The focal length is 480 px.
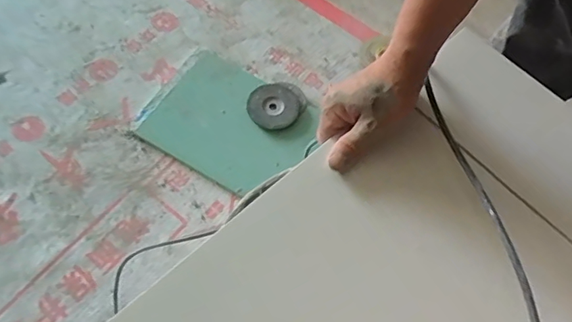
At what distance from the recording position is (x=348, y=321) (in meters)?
0.438

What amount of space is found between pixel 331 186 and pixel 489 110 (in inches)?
15.77

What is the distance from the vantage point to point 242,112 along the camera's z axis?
3.013 feet

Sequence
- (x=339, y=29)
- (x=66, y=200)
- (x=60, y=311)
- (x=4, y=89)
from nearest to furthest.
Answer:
(x=60, y=311)
(x=66, y=200)
(x=4, y=89)
(x=339, y=29)

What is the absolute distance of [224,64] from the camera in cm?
97.0

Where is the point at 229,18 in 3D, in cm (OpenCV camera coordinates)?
(-11.9, -30.2, 101.8)

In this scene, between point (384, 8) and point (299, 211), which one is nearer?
point (299, 211)

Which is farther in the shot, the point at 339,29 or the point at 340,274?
the point at 339,29

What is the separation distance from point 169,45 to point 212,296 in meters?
0.698

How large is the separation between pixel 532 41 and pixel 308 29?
0.507 metres

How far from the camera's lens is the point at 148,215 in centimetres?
81.9

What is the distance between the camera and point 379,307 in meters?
0.442

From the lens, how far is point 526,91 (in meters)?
0.752

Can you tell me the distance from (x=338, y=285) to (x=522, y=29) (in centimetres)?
43.2

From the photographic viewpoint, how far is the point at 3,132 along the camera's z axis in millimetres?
871

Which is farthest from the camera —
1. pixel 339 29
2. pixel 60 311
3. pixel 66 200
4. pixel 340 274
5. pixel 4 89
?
pixel 339 29

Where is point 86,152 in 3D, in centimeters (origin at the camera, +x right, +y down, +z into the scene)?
(-36.0, -1.5, 86.4)

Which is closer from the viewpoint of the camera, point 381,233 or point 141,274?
point 381,233

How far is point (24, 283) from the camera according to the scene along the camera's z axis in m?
0.753

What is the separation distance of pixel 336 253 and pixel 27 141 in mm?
663

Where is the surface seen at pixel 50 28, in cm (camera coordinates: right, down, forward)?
(-46.9, -26.4, 95.8)

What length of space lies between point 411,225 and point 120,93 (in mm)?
658

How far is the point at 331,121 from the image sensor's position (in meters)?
0.466
